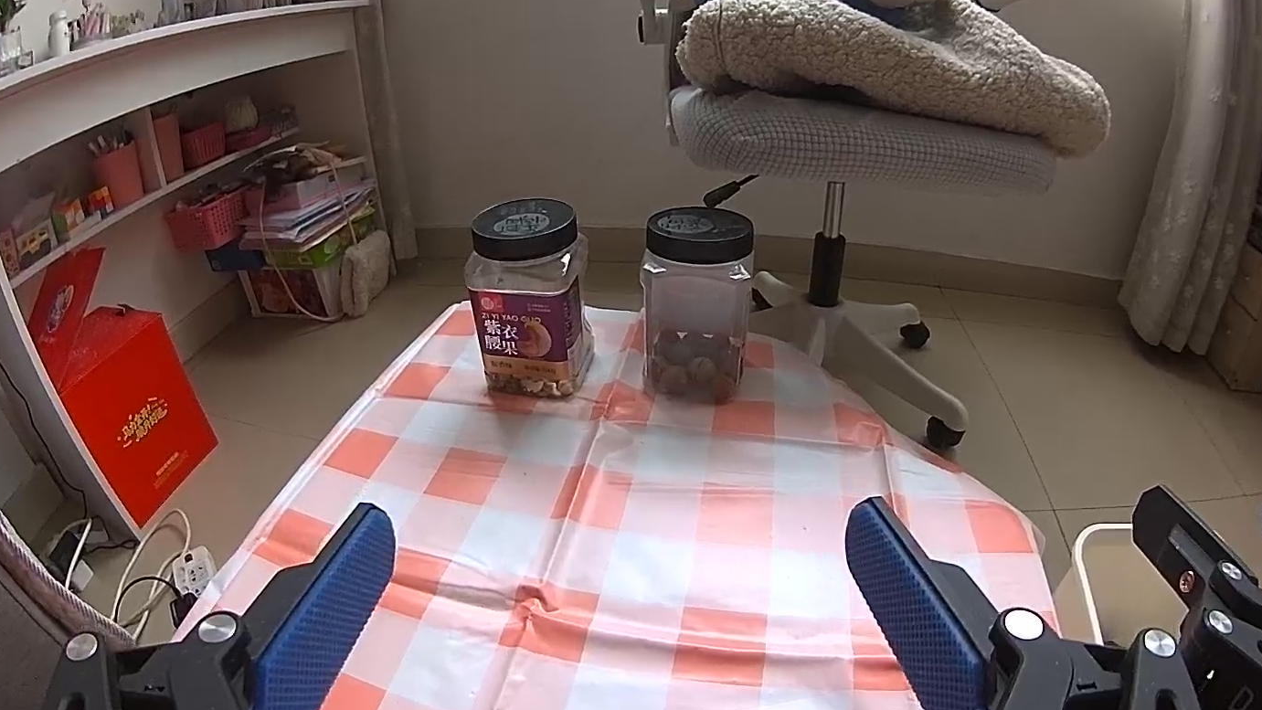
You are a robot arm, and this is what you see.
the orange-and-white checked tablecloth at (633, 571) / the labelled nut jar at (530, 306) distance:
24 cm
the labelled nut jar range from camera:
48 cm
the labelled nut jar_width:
10 cm
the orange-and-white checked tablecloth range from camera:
37 cm
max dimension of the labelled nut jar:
19 cm
